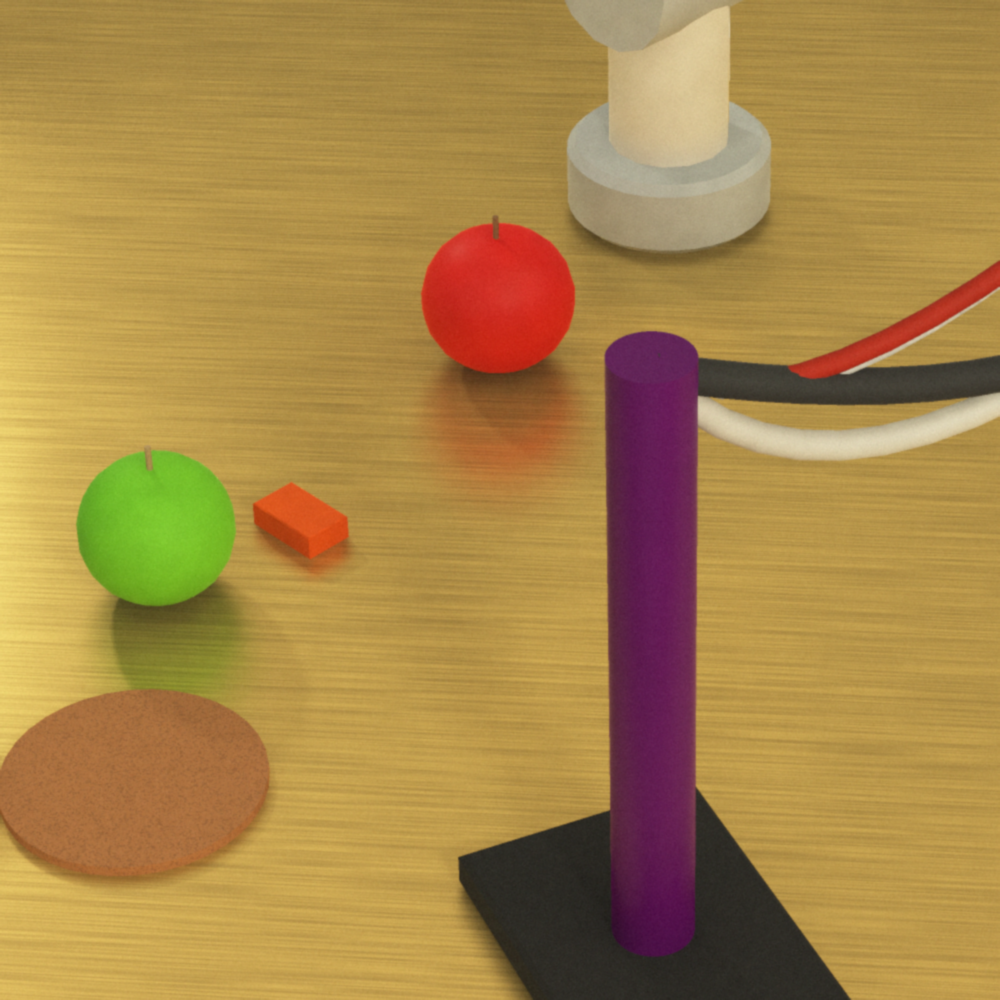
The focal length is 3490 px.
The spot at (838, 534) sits 1.36 meters from the camera.
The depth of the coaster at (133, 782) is 1.25 meters.
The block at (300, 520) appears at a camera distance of 1.36 meters.
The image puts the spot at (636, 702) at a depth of 1.09 meters.
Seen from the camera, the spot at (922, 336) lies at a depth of 1.07 meters.
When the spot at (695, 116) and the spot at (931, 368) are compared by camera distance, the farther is the spot at (695, 116).
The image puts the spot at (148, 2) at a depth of 1.73 meters.
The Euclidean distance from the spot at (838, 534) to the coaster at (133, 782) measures 0.30 meters.
